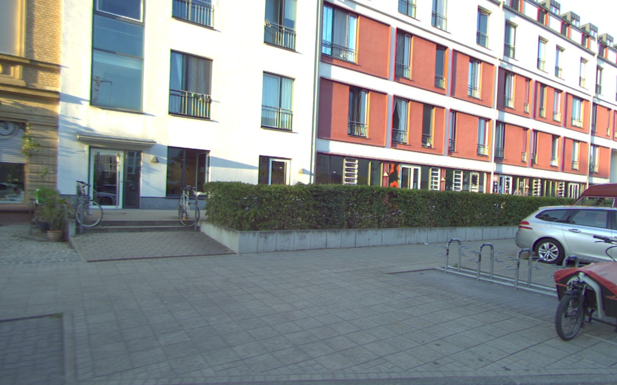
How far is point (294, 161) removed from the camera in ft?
56.8

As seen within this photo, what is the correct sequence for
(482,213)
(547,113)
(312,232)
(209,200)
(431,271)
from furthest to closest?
(547,113)
(482,213)
(209,200)
(312,232)
(431,271)

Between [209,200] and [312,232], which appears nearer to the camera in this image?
[312,232]

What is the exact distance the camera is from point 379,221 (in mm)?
11325

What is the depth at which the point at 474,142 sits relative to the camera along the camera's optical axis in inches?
992

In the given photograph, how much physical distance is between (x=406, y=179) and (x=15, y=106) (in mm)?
21172

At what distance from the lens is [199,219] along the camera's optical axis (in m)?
10.8

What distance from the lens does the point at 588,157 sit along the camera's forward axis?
3538cm

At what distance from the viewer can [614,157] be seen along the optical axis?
39338 mm

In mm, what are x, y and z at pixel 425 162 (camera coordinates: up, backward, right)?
(1684, -22422, 6883)

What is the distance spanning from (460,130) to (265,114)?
552 inches

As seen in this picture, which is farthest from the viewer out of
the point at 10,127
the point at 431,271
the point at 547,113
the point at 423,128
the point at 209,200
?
the point at 547,113

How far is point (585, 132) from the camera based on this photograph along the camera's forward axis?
3418cm

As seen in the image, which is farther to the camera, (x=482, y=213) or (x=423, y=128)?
(x=423, y=128)

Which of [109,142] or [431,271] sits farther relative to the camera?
[109,142]

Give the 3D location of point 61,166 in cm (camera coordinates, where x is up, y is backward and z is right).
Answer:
(82, -1227, -819)

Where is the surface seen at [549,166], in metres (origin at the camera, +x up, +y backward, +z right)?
(2.01, -30.92, 19.38)

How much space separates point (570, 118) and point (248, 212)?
34.7m

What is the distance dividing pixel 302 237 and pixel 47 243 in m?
5.79

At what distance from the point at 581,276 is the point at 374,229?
669 cm

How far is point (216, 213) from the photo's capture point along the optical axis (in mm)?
10048

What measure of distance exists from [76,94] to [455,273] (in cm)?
1270

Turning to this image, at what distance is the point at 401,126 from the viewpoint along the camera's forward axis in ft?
70.4
